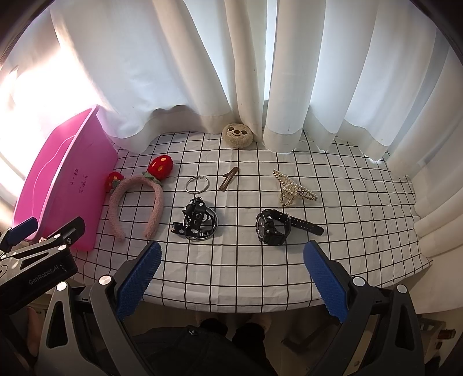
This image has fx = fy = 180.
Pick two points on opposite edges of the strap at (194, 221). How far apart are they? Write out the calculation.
Physical size ≈ 8.2 cm
Endpoints: (181, 210), (211, 236)
Size in the image = √((211 − 181)² + (236 − 210)²) = 40 px
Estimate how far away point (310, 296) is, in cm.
27.5
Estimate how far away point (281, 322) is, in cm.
85.0
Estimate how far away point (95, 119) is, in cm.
31.3
